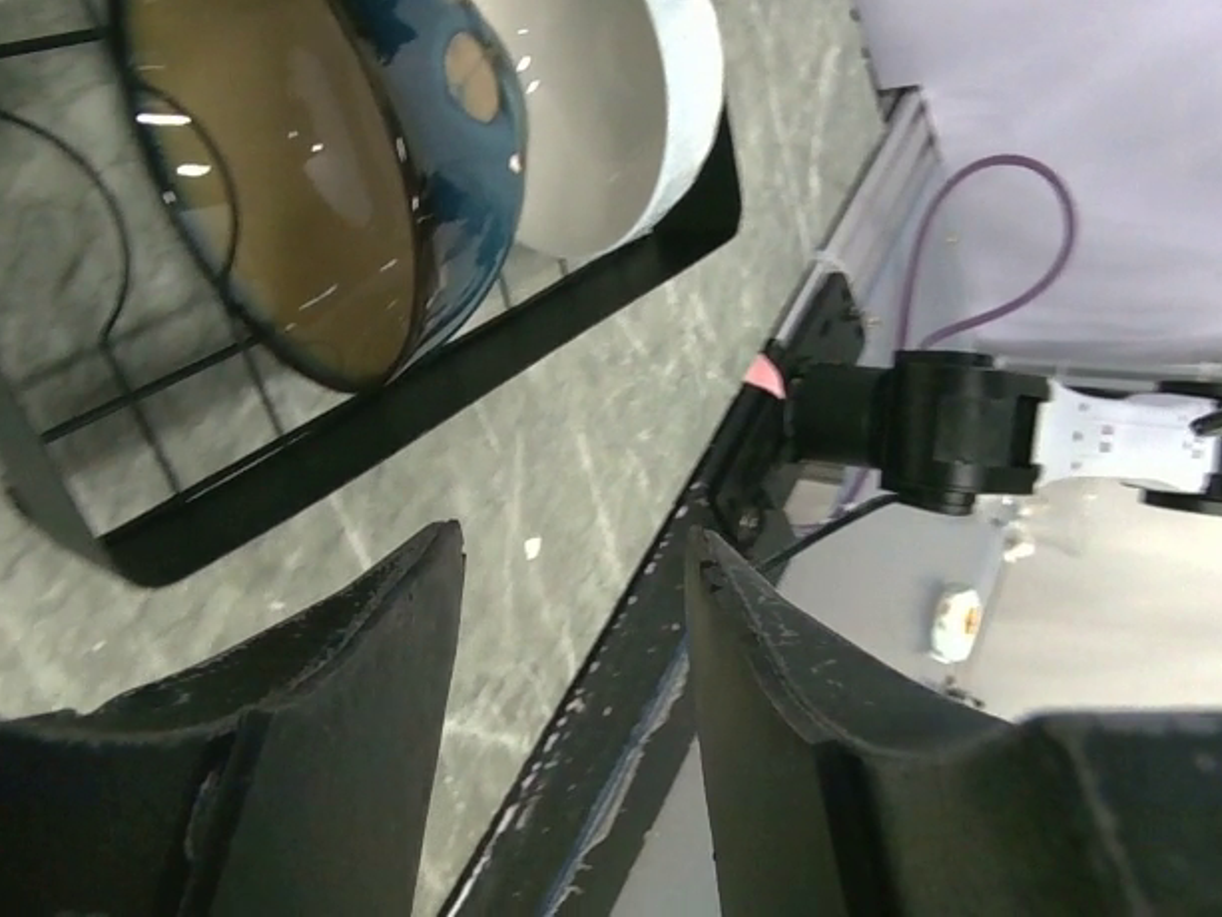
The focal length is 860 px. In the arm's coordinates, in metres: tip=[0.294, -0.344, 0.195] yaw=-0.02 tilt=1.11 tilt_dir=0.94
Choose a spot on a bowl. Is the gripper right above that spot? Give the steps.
Bowl: at (377, 130)
Spot straight below the gripper: (214, 481)
Error right in the picture ≈ -0.007 m (as if seen from straight overhead; perspective puts the point's pixel right of the landing spot)
Error up in the picture ≈ 0.078 m
Picture right, in the arm's axes = (cos(yaw), sin(yaw)) = (cos(-0.02), sin(-0.02)) = (1.000, -0.020)
Picture up, in the arm's axes = (-sin(yaw), cos(yaw)) = (0.020, 1.000)
Move = error right × picture right + error up × picture up = -0.007 × (1.000, -0.020) + 0.078 × (0.020, 1.000) = (-0.005, 0.078) m
Target = tip + move = (0.294, -0.344) + (-0.005, 0.078) = (0.289, -0.266) m
Length of the move = √((-0.005)² + 0.078²) = 0.078 m
Lined up (within 0.02 m)? 0.078 ≥ 0.02, so no
